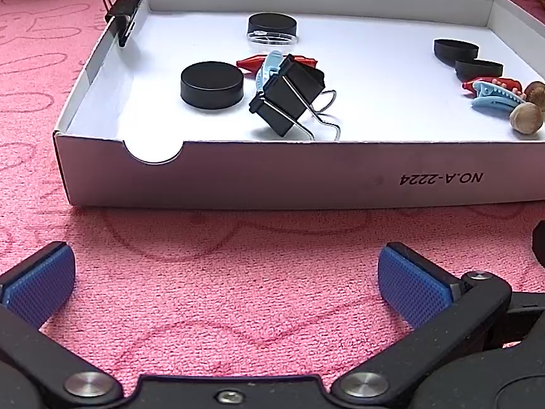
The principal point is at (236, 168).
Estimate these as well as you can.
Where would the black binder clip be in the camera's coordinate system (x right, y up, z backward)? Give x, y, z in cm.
[2.7, 1.5, -21.1]
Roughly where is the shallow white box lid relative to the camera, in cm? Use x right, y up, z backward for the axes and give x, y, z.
[4.9, -1.7, -17.2]
